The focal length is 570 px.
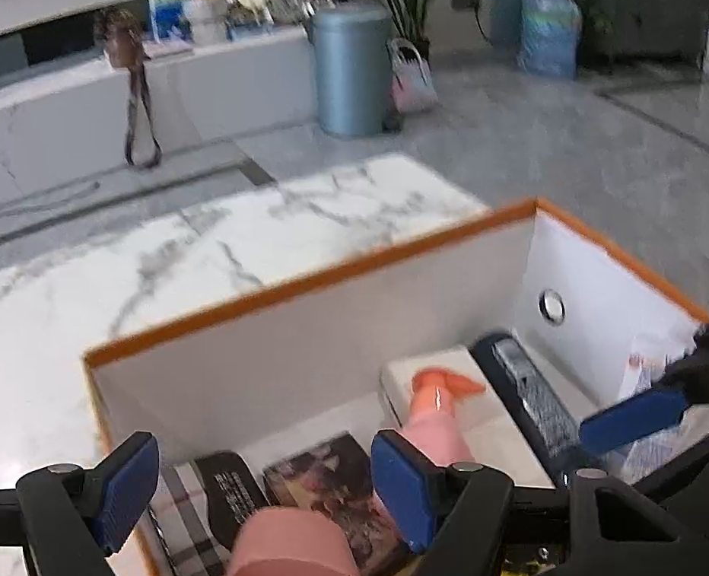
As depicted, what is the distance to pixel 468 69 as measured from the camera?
236.8cm

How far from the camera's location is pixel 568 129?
1.854 metres

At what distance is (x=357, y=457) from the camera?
30.3 centimetres

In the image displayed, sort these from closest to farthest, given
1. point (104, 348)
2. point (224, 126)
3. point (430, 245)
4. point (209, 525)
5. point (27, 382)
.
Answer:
point (104, 348), point (209, 525), point (430, 245), point (27, 382), point (224, 126)

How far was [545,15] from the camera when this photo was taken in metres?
2.192

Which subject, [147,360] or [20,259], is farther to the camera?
[20,259]

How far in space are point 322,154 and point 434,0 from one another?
1.047m

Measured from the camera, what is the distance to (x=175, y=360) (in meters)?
0.266

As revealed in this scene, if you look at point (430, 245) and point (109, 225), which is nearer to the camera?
point (430, 245)

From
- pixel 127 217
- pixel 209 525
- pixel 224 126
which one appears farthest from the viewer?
pixel 224 126

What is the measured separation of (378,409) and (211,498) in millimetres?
124

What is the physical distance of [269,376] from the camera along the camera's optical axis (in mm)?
308

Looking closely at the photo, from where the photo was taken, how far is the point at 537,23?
223.3cm

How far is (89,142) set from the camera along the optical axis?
58.92 inches

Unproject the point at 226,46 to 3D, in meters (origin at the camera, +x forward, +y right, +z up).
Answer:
(1.610, -0.372, 0.749)

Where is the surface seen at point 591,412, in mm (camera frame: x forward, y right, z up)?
(356, 163, -81)

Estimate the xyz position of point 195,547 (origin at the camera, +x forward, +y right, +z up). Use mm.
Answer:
(256, -76, -130)

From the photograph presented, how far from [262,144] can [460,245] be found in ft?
4.807

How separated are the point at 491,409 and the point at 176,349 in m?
0.183

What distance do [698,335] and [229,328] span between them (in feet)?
0.693

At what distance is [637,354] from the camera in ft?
0.863

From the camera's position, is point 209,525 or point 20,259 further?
point 20,259

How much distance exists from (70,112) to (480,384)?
1507 millimetres
